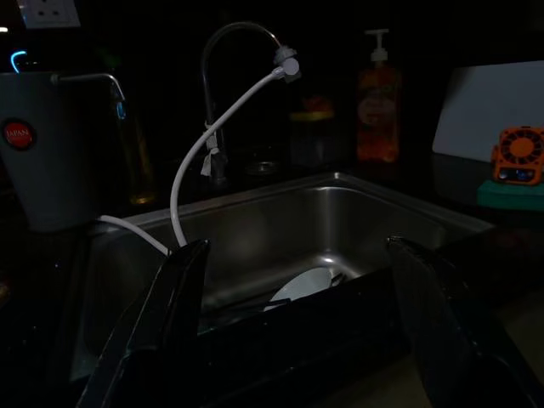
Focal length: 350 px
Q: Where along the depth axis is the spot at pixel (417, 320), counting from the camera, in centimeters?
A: 8.8
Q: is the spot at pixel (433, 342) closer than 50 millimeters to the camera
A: No
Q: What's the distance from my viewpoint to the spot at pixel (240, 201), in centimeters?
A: 69.8
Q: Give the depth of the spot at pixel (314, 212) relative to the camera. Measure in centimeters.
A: 74.5
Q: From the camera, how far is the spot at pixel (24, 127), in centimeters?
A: 49.7
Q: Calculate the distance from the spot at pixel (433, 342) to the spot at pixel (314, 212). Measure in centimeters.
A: 66.9
